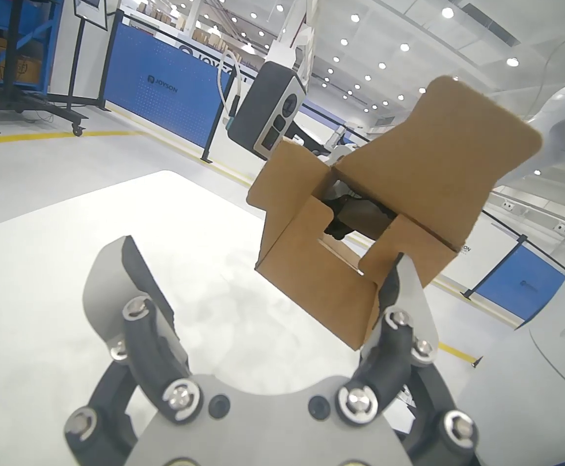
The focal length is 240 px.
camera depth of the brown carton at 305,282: 0.14 meters
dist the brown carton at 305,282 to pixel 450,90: 0.11 meters
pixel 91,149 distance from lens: 1.87 meters
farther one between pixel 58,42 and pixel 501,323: pixel 501,323
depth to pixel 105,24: 2.09 meters
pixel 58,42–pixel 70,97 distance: 0.51 meters
